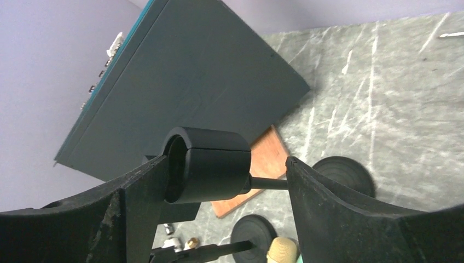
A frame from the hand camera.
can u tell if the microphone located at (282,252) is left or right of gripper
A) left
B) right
B
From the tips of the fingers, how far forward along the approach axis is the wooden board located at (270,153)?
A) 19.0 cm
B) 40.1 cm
A
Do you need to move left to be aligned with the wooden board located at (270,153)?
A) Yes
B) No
B
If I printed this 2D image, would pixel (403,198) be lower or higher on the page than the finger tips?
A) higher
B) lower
B
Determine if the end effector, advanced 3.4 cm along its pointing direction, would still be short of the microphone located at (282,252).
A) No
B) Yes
A
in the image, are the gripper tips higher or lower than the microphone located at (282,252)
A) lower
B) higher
B
